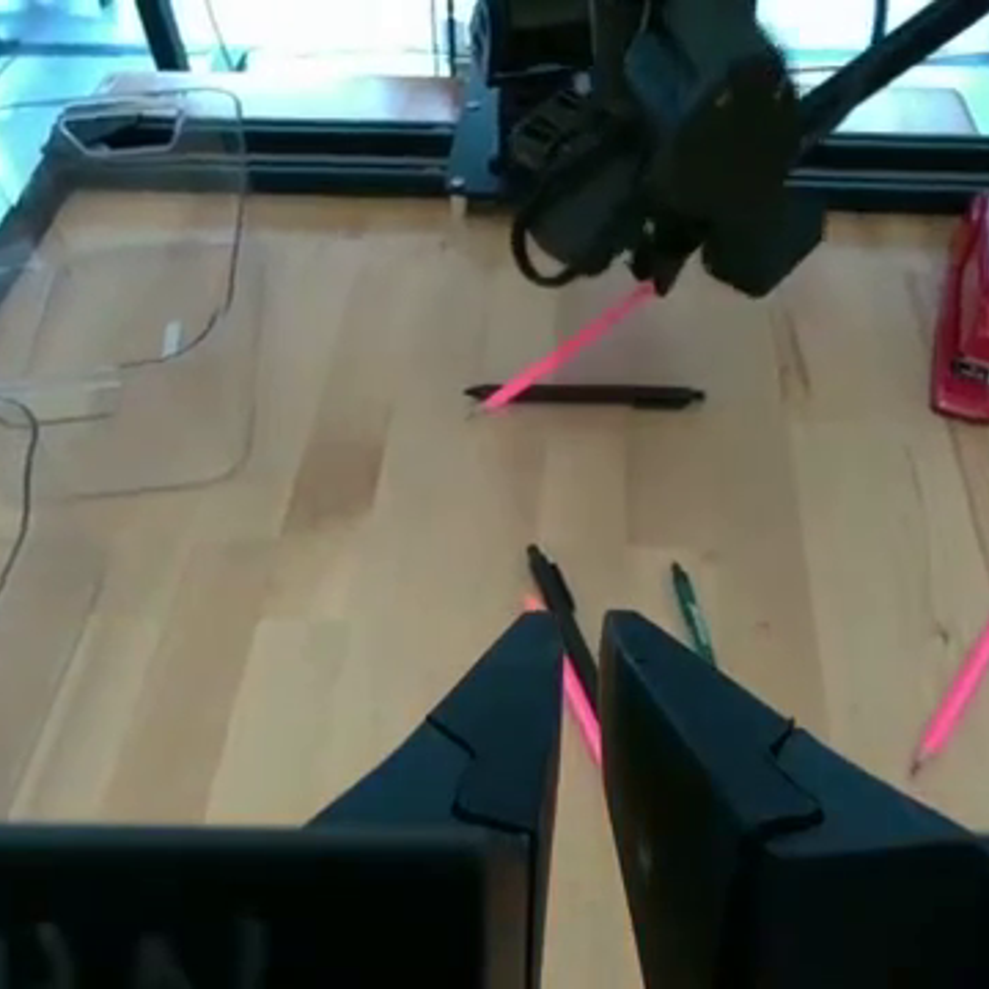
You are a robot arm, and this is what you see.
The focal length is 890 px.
tool tip to the black pen at x=550, y=578 along axis	32.5 cm
